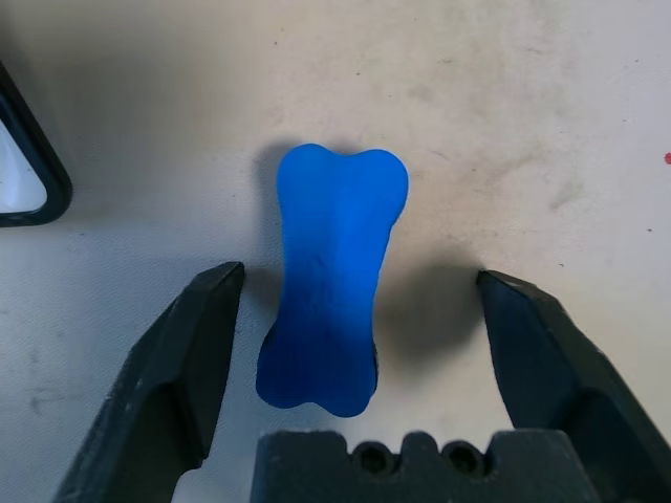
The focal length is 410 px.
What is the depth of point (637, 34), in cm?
12.0
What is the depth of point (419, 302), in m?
0.130
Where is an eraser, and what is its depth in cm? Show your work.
Location: (330, 288)
Endpoints: (319, 405), (345, 154)
Apparent span = √((345 - 319)² + (405 - 154)²) = 252 px
True span ≈ 7.0 cm
Depth = focal length · true span / apparent span = 410 · 7.0 / 252 = 11.4 cm
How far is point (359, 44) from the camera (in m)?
0.120
